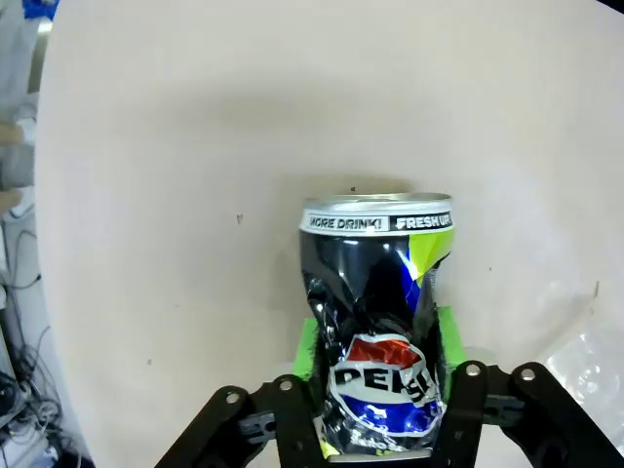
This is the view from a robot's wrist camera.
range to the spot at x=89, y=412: 194 millimeters
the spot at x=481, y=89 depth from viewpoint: 143 millimeters
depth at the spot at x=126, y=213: 165 millimeters
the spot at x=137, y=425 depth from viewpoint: 192 millimeters
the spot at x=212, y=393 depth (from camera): 181 millimeters
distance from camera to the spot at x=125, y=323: 177 millimeters
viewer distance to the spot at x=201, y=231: 164 millimeters
